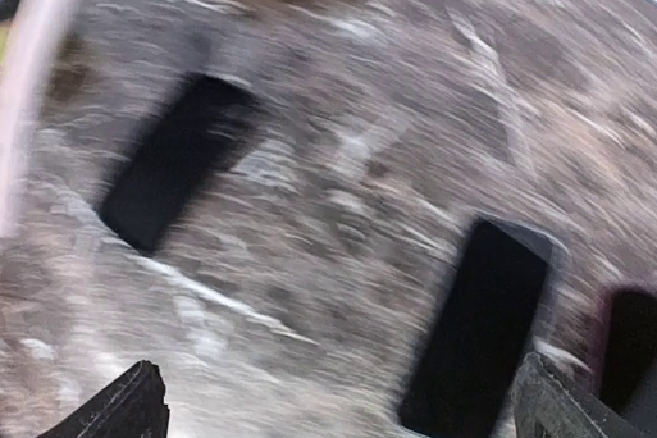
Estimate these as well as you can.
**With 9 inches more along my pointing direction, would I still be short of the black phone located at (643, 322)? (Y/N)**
N

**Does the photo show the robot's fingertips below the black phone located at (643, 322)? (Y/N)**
Y.

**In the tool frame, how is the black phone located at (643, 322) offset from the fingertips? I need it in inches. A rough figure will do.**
It's 8 inches to the right, 4 inches down and 4 inches forward.

